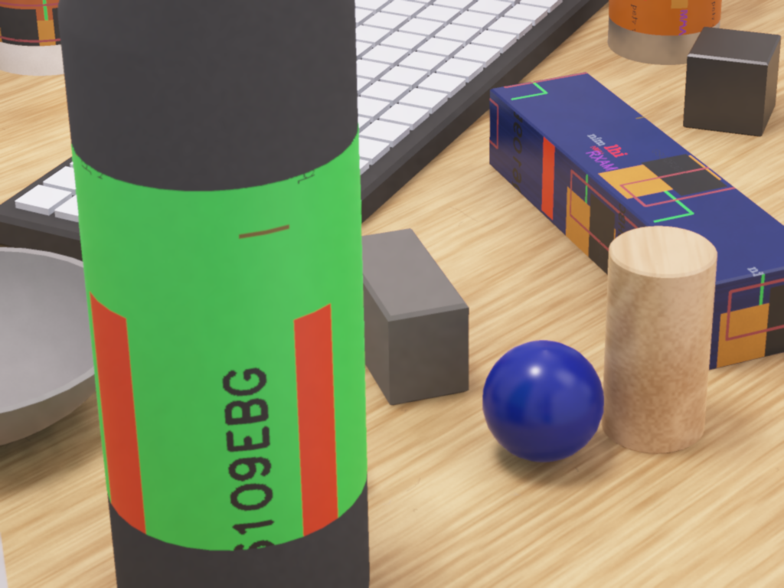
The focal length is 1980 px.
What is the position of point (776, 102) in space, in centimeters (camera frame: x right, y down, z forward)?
(17.5, -8.7, 90.3)

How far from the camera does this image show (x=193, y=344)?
1.685ft

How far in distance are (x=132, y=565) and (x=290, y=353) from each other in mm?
89

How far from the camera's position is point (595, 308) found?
74.0cm

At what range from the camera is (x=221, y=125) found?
0.483 meters

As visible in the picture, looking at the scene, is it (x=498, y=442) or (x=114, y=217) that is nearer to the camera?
(x=114, y=217)

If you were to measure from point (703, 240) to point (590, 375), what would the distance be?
0.188 ft

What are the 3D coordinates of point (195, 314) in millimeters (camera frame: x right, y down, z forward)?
(-50, 5, 509)

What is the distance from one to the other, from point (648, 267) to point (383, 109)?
0.261 meters

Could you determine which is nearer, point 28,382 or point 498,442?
point 498,442

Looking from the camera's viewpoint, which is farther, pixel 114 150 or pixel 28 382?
pixel 28 382

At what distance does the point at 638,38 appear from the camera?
3.088ft

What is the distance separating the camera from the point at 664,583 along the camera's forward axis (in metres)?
0.595

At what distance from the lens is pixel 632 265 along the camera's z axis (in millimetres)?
627

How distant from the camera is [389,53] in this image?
0.916 m

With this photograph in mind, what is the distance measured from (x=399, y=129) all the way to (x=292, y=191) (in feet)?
1.138

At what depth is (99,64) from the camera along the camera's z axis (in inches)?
19.09

